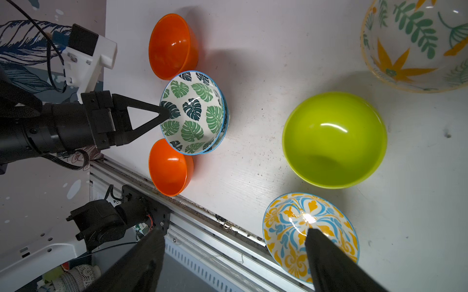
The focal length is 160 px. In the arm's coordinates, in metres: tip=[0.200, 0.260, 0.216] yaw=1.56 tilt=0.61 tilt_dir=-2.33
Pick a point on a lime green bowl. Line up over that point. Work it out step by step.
Lime green bowl: pixel (334, 132)
Going straight down, the gripper lands at: (291, 170)
Offset right in the picture ≈ 0.059 m
Offset up in the picture ≈ 0.060 m
Picture right, in the arm's axes = (cos(yaw), sin(yaw)) = (cos(1.56), sin(1.56)) = (0.011, 1.000)
Picture up, in the arm's axes = (-sin(yaw), cos(yaw)) = (-1.000, 0.011)
Move = offset right * picture right + offset up * picture up = 0.059 * (0.011, 1.000) + 0.060 * (-1.000, 0.011) = (-0.059, 0.060) m
New position = tip + move = (0.200, 0.260) + (-0.059, 0.060) = (0.141, 0.320) m
Distance to move = sqrt((-0.059)^2 + 0.060^2) = 0.084 m
Lined up already (within 0.02 m)? 0.084 >= 0.02, so no
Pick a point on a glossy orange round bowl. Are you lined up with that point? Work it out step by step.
Glossy orange round bowl: pixel (173, 50)
Going straight down, the gripper lands at: (291, 170)
Offset right in the picture ≈ -0.240 m
Offset up in the picture ≈ 0.219 m
Picture right, in the arm's axes = (cos(yaw), sin(yaw)) = (cos(1.56), sin(1.56)) = (0.011, 1.000)
Picture up, in the arm's axes = (-sin(yaw), cos(yaw)) = (-1.000, 0.011)
Move = offset right * picture right + offset up * picture up = -0.240 * (0.011, 1.000) + 0.219 * (-1.000, 0.011) = (-0.222, -0.238) m
New position = tip + move = (0.200, 0.260) + (-0.222, -0.238) = (-0.022, 0.022) m
Distance to move = sqrt((-0.222)^2 + (-0.238)^2) = 0.325 m
Lined up (within 0.02 m)? 0.325 >= 0.02, so no
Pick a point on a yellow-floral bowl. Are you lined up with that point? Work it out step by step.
Yellow-floral bowl: pixel (413, 32)
Going straight down, the gripper lands at: (291, 170)
Offset right in the picture ≈ 0.139 m
Offset up in the picture ≈ 0.175 m
Picture right, in the arm's axes = (cos(yaw), sin(yaw)) = (cos(1.56), sin(1.56)) = (0.011, 1.000)
Picture up, in the arm's axes = (-sin(yaw), cos(yaw)) = (-1.000, 0.011)
Move = offset right * picture right + offset up * picture up = 0.139 * (0.011, 1.000) + 0.175 * (-1.000, 0.011) = (-0.173, 0.141) m
New position = tip + move = (0.200, 0.260) + (-0.173, 0.141) = (0.027, 0.401) m
Distance to move = sqrt((-0.173)^2 + 0.141^2) = 0.223 m
Lined up (within 0.02 m)? 0.223 >= 0.02, so no
